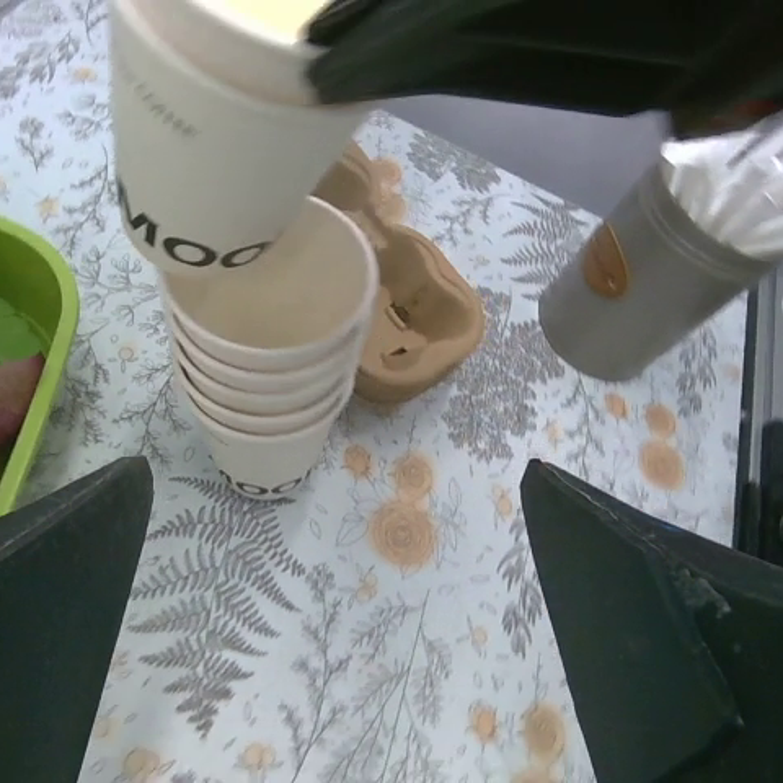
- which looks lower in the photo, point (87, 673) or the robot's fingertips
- In the photo, point (87, 673) appears lower than the robot's fingertips.
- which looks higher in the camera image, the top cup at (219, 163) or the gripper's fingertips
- The top cup at (219, 163) is higher in the camera image.
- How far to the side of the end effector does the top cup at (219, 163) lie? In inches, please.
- Roughly 1.2 inches to the left.
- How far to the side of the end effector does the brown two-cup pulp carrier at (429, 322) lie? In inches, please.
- Roughly 2.3 inches to the right.
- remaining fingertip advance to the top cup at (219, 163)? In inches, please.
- Roughly 2.9 inches ahead of the tips.
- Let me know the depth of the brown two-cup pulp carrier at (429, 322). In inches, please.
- 17.1 inches.
